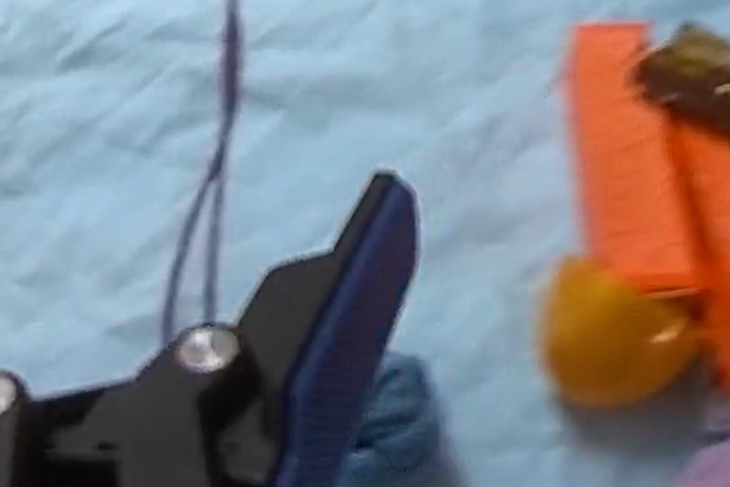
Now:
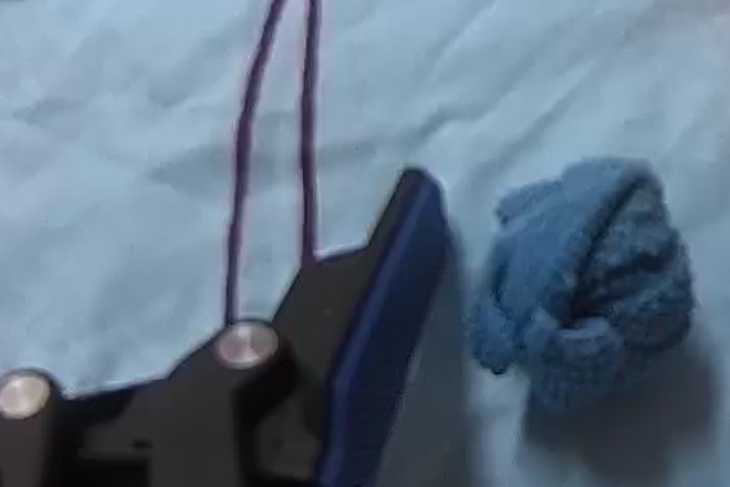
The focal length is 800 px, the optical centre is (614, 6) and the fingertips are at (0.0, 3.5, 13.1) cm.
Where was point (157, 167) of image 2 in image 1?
[112, 327]
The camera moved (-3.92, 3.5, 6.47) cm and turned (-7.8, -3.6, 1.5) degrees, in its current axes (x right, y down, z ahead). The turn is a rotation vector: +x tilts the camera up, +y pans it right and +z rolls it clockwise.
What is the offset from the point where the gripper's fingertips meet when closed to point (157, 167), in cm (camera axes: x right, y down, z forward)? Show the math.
Match in image 1: (112, 327)
Lens distortion: too large to triangulate
Depth ≈ 11.9 cm
Right of the camera ≈ -7.9 cm
Down from the camera ≈ 2.8 cm
From the fingertips = (right, down, depth) - fingertips = (-7.9, 2.8, 11.9) - (0.0, 3.5, 13.1) = (-7.9, -0.7, -1.2) cm
Between the fingers? no
